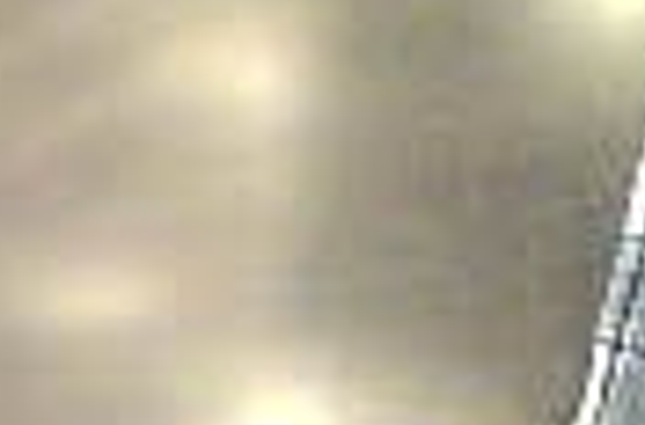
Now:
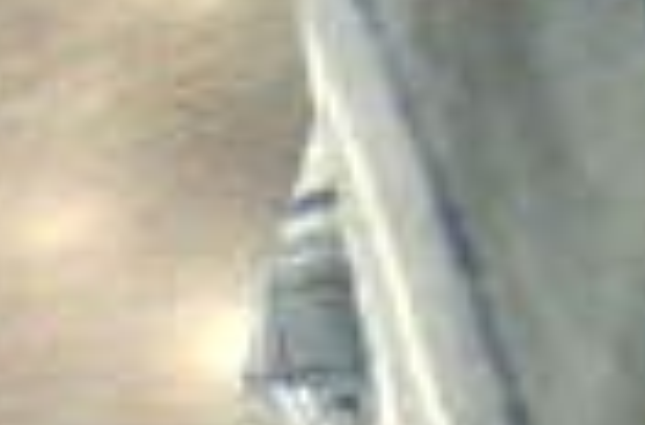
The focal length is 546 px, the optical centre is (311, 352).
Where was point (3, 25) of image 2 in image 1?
out of view
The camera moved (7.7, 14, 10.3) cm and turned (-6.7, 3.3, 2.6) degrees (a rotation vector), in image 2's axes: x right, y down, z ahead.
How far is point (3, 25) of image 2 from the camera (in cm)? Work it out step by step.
Same point in image 1: out of view, so can't triangulate
Depth ≈ 11.2 cm
